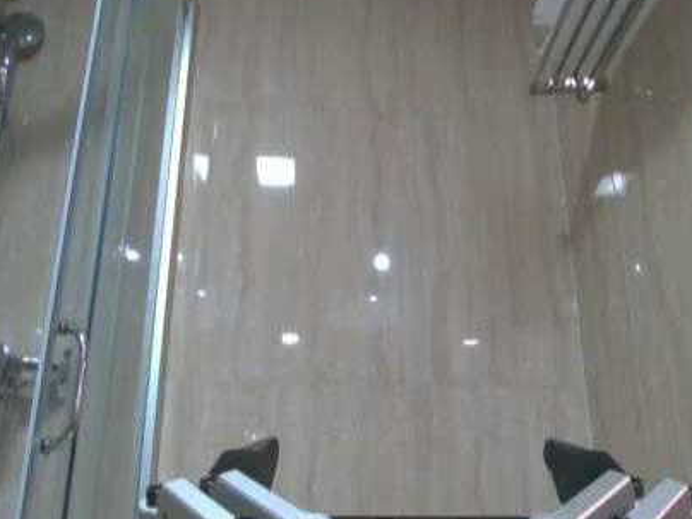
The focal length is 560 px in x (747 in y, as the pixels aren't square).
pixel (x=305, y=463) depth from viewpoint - 1.35 meters
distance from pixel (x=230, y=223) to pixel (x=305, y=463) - 0.51 meters
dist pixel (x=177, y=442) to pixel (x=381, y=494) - 0.50 meters
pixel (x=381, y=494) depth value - 1.34 meters
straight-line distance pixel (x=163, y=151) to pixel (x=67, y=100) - 0.31 meters
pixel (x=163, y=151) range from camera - 1.49 meters
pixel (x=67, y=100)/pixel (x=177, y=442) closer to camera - Pixel (x=177, y=442)
